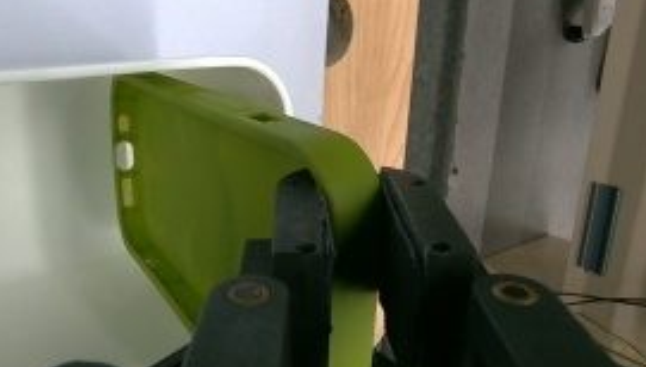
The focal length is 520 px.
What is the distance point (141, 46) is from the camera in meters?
0.228

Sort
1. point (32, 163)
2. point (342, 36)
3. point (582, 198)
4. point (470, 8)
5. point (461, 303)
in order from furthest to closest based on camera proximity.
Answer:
1. point (470, 8)
2. point (582, 198)
3. point (342, 36)
4. point (32, 163)
5. point (461, 303)

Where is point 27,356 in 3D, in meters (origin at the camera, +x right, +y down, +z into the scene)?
(-0.115, 0.067, 0.197)

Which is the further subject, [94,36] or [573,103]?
[573,103]

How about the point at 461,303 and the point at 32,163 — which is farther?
the point at 32,163

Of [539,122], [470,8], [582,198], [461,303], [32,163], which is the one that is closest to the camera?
[461,303]

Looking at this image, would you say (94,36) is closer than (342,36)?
Yes

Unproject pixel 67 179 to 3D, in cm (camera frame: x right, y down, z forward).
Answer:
(-11.1, -0.2, 22.0)

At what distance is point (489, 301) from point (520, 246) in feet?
6.027

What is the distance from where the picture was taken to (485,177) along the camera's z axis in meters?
1.570

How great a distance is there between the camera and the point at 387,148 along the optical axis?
0.376m

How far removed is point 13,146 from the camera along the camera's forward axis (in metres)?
0.203

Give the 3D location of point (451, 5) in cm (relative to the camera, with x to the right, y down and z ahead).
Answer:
(32.1, -44.5, 130.4)

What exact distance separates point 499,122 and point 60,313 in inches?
58.88

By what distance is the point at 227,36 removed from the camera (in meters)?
0.254

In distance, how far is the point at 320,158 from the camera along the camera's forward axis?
96 millimetres

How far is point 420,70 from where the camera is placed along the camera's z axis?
4.235 feet

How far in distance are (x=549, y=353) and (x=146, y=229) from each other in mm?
198

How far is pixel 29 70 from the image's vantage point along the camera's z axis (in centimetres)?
12.0

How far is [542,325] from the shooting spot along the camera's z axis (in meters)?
0.064

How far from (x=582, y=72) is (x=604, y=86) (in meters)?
0.682
